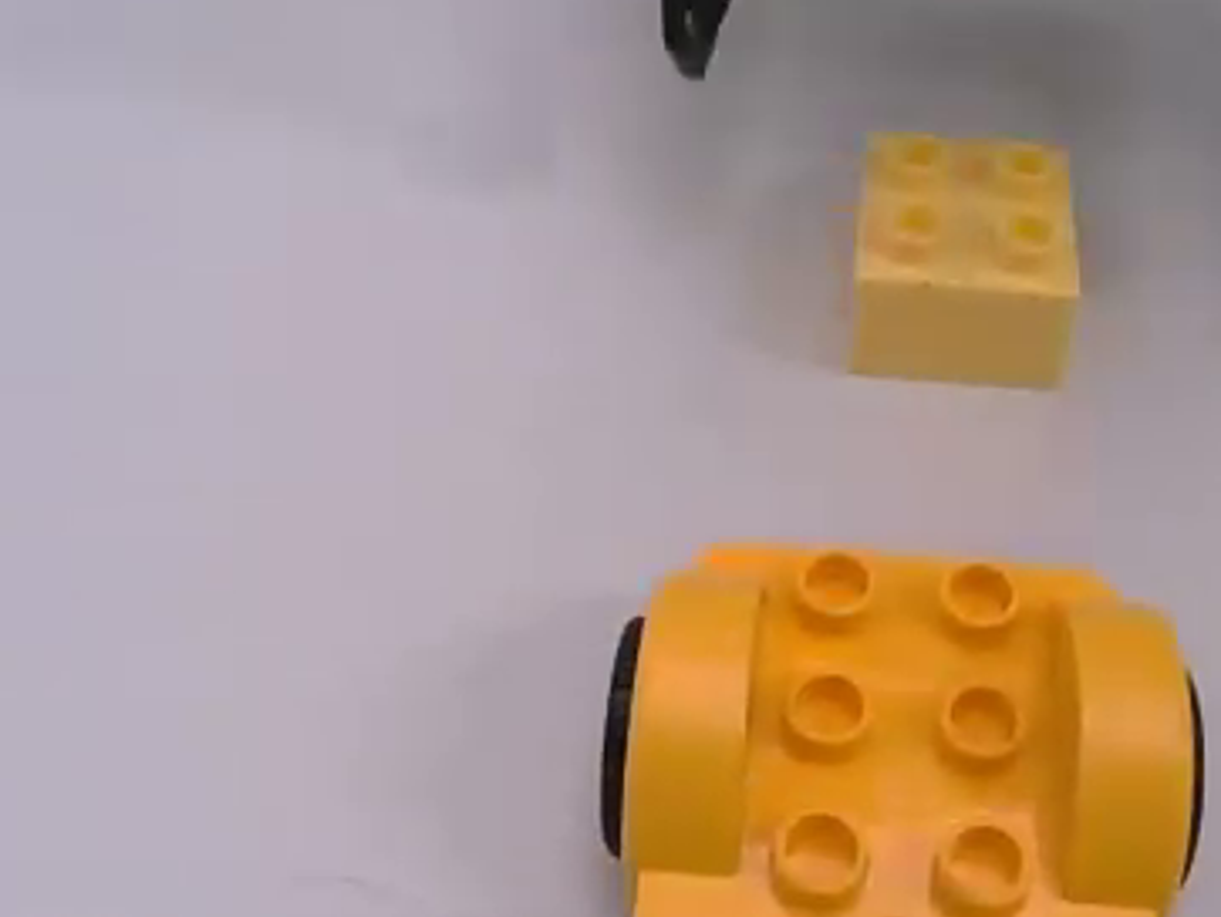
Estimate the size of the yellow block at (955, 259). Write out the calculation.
True size ≈ 3.2 cm
Edge pixels: (859, 253), (1078, 268)
Apparent size = √((1078 - 859)² + (268 - 253)²) = 220 px
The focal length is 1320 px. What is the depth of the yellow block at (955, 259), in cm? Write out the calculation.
Depth = focal length · true size / apparent size = 1320 · 3.2 / 220 = 19.2 cm
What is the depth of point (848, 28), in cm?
26.0
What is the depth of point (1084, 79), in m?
0.254
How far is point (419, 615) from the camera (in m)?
0.171
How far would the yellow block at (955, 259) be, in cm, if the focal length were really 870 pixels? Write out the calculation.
Depth = focal length · true size / apparent size = 870 · 3.2 / 220 = 12.7 cm
